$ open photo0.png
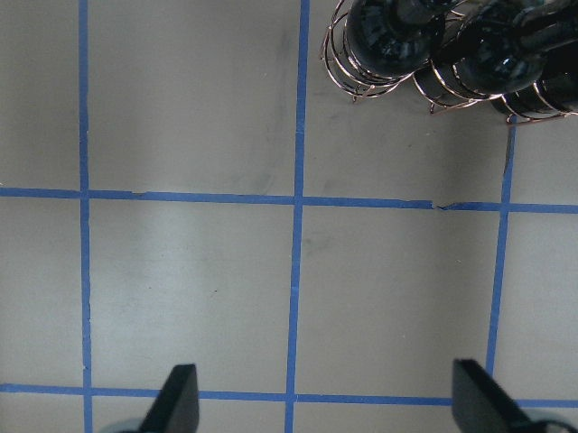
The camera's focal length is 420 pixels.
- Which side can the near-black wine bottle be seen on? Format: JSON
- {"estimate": "right"}
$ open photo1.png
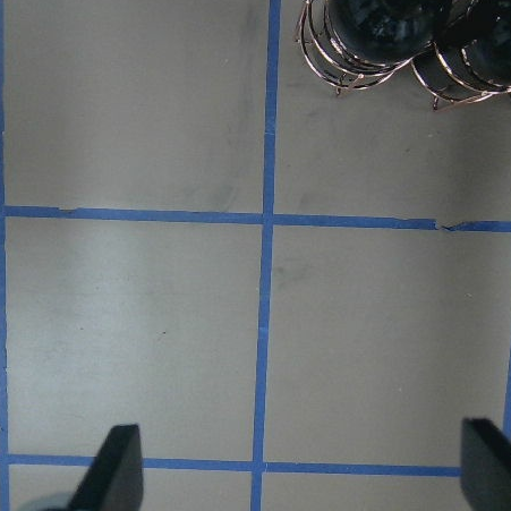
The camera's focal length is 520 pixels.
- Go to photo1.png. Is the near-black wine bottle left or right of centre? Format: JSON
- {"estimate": "right"}
